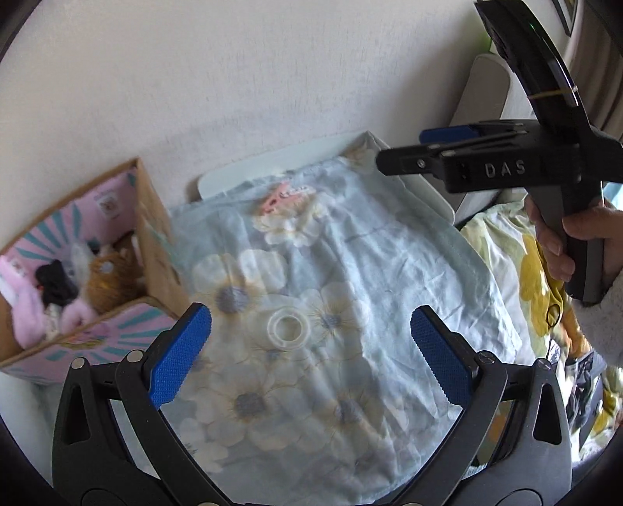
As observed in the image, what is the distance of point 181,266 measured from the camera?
23.7 cm

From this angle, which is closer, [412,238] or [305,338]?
[305,338]

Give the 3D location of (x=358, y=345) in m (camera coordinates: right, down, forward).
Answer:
(0.044, 0.100, 0.205)

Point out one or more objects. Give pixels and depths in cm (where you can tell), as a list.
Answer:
- clear ring (288, 328)
- floral cloth (389, 280): 24.6 cm

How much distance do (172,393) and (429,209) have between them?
0.312 metres

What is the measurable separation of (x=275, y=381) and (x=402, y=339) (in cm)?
12.8

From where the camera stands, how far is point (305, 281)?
240 mm

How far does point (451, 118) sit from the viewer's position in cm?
41.6

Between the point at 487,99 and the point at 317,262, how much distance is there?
0.393 meters

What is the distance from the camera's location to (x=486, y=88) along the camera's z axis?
26.2cm

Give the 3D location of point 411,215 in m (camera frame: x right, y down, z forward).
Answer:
(0.134, -0.030, 0.299)

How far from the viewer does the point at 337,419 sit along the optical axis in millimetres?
166

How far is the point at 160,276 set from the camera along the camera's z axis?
0.148m

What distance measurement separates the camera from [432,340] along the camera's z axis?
0.083 m

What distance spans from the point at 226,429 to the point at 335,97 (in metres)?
0.389

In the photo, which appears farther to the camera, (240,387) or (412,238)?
(412,238)

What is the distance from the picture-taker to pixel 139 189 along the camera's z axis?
16.5 centimetres

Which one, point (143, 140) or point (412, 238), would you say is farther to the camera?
point (412, 238)
